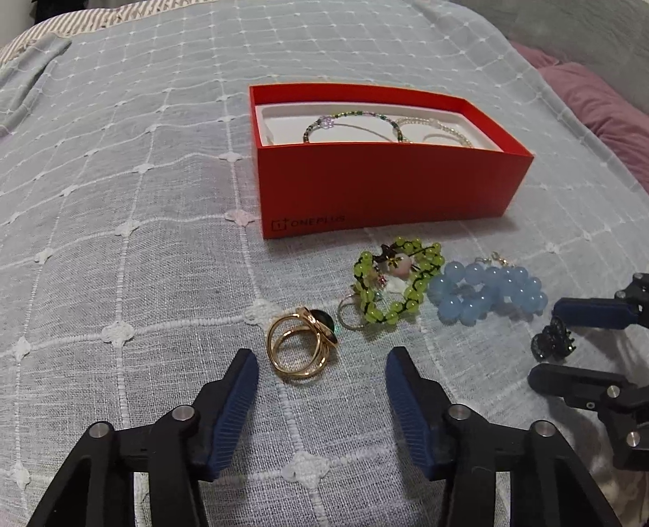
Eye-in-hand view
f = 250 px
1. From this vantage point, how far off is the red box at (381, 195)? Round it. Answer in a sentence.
The depth is 14 centimeters.
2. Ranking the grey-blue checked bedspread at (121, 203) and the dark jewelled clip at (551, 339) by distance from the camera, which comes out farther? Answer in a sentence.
It would be the grey-blue checked bedspread.
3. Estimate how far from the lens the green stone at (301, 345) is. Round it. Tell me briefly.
Around 11 centimeters.
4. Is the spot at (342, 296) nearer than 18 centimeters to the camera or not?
yes
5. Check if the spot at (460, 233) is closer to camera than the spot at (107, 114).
yes
